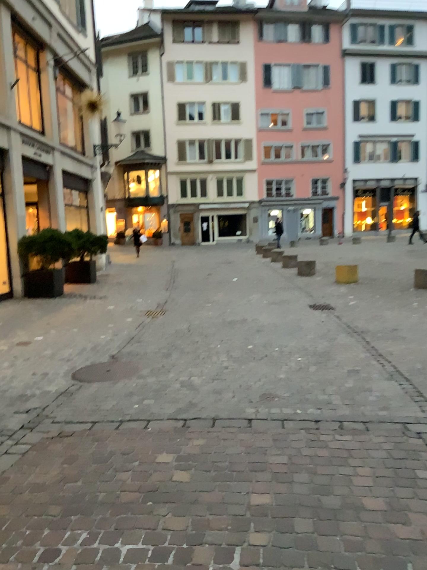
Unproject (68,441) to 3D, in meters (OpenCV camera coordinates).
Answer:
(-0.94, 1.06, 3.09)

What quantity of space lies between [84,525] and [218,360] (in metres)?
2.67

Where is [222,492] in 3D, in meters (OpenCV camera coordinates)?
(0.05, 1.08, 2.38)

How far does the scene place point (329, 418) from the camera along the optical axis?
3238 mm

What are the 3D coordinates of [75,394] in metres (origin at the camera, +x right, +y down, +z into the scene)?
(-1.17, 0.98, 4.01)

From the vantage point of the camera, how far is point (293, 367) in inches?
173

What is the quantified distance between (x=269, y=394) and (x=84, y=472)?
5.25ft

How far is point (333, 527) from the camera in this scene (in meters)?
2.07

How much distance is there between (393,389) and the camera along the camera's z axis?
12.4 feet

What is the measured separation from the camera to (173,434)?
122 inches

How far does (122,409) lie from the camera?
359 cm

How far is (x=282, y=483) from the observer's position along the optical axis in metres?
2.44

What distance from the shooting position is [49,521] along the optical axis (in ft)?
7.34

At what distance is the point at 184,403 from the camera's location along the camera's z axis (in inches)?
144

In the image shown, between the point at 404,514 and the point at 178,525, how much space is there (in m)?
1.04

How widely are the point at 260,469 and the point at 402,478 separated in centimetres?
74
